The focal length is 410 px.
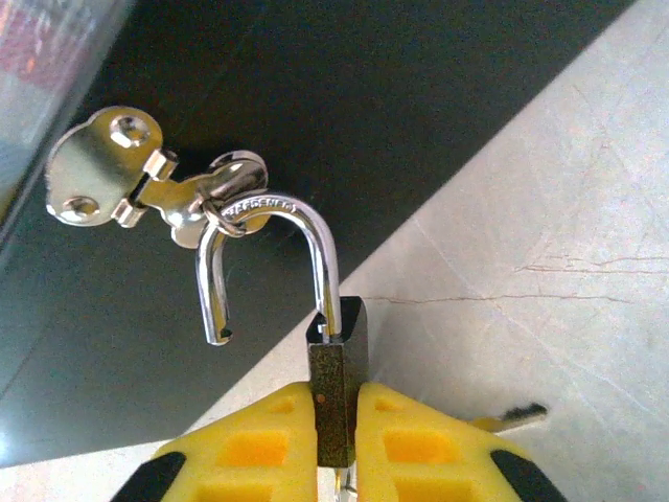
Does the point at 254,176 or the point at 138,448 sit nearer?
the point at 254,176

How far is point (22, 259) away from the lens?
73 mm

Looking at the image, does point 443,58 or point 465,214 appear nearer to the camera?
point 443,58

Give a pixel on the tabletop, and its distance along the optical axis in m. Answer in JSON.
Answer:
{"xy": [544, 241], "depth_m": 0.094}

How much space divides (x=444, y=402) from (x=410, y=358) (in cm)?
1.4

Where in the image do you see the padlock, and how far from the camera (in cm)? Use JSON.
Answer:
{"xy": [337, 350], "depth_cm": 8.3}

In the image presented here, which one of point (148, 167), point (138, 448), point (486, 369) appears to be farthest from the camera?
point (138, 448)

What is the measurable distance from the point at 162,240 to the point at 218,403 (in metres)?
0.090

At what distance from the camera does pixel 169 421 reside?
0.149 metres

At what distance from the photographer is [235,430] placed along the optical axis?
70 millimetres

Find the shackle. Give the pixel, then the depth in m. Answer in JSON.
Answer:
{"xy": [327, 272], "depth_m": 0.082}

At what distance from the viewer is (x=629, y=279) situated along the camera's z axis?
82 mm

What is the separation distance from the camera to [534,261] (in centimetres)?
9.4

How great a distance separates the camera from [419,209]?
0.115 meters

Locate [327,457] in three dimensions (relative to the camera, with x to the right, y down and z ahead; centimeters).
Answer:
(0.0, 4.3, 8.6)

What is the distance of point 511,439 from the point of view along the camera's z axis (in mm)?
90

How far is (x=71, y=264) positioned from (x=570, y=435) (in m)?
0.105

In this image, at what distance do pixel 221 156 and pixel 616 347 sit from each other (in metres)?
0.086

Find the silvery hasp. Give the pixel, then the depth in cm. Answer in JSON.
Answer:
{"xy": [125, 173], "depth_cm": 6.6}

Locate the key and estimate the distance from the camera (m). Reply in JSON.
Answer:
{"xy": [513, 417], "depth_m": 0.090}

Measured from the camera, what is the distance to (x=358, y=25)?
0.224ft

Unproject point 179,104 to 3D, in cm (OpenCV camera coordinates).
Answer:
(-2.4, -2.4, 6.5)
